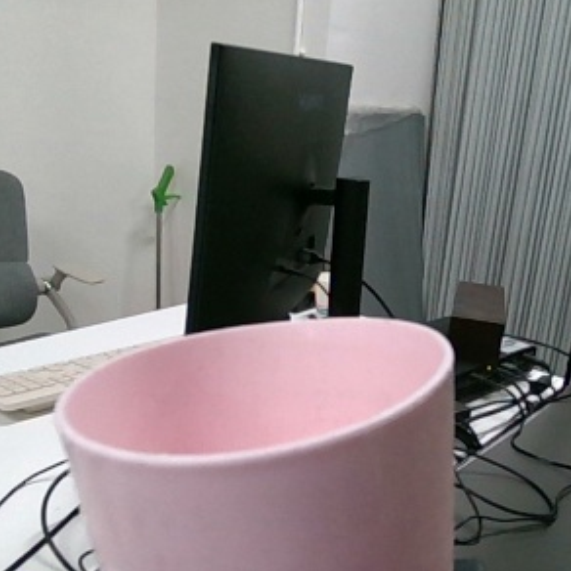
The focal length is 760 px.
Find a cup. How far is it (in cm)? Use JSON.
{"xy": [278, 546], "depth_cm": 9.7}
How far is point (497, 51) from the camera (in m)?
2.36
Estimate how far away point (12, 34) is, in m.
2.12
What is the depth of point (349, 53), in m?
2.19
